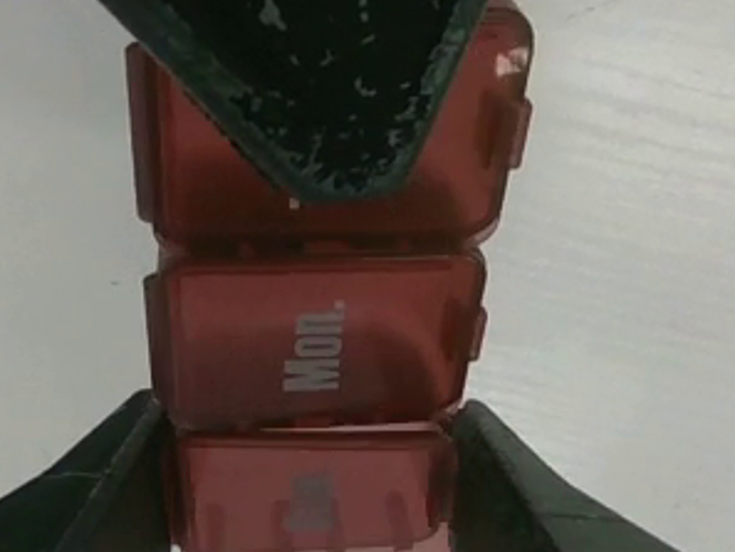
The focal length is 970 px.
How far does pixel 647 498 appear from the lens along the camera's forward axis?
26.6 centimetres

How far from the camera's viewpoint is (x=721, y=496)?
263 millimetres

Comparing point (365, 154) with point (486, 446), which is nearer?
point (365, 154)

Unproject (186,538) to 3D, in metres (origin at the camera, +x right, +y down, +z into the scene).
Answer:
(-0.025, 0.036, 0.132)

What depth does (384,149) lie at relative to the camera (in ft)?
0.293

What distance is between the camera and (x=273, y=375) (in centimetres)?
12.2

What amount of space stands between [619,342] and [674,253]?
0.087 ft

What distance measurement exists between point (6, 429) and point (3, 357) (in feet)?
0.078

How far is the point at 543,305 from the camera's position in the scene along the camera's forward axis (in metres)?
0.250

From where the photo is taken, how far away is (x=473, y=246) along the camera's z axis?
4.60 inches

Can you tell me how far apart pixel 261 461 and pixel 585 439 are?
0.505ft

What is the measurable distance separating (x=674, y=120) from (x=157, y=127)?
0.520ft

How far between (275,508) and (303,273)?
0.036 metres

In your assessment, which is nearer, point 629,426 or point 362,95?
point 362,95

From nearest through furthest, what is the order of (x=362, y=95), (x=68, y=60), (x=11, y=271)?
(x=362, y=95), (x=68, y=60), (x=11, y=271)

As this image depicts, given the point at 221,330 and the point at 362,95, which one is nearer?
the point at 362,95

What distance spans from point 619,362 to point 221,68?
0.649ft

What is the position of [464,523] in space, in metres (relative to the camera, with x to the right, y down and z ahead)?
(0.013, 0.033, 0.127)

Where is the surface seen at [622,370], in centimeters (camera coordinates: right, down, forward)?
(6.5, 2.4, 25.4)

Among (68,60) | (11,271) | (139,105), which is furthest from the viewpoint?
(11,271)

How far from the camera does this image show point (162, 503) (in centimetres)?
13.0

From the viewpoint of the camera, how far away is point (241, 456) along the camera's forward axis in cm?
12.7

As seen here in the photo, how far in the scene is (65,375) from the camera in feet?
0.889
